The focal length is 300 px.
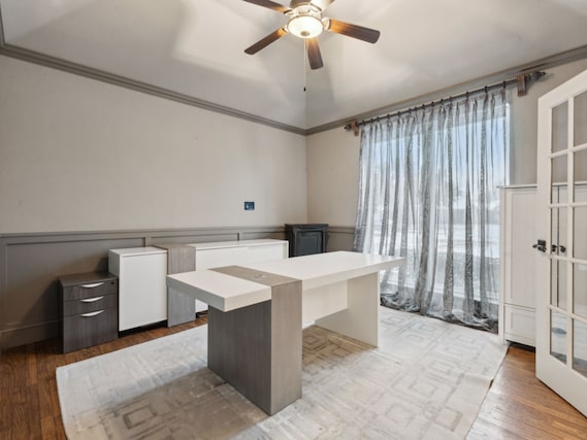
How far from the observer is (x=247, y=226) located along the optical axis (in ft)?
14.1

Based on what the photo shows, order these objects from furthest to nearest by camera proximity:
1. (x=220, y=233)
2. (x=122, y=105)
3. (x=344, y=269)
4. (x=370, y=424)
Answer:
(x=220, y=233) → (x=122, y=105) → (x=344, y=269) → (x=370, y=424)

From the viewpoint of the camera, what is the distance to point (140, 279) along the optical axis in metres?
2.92

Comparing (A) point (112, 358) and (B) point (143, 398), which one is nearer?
(B) point (143, 398)

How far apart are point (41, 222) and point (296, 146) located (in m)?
3.40

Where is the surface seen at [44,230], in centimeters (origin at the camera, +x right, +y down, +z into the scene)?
(-229, 9, 281)

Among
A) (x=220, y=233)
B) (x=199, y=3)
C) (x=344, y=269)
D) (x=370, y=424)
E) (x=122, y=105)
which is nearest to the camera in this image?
(x=370, y=424)

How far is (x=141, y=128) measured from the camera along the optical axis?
11.0 feet

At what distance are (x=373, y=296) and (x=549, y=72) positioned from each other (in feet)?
8.62

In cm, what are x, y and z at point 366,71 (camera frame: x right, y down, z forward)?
(87, -176, 347)

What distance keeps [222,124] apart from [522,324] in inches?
157

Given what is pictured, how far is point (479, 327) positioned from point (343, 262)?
5.57 ft

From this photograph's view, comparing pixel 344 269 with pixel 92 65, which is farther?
pixel 92 65

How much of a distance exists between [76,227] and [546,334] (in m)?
4.06

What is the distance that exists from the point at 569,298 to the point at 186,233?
3.62 meters

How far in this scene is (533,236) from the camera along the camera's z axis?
96.5 inches

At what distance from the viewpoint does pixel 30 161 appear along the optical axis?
9.00ft

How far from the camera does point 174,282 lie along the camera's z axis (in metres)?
1.85

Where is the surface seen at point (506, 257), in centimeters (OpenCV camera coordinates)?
(192, 33, 259)

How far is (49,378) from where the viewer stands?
218 centimetres

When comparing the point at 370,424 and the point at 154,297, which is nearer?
the point at 370,424

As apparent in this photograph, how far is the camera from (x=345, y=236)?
14.6ft

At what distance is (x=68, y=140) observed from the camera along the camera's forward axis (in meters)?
2.91
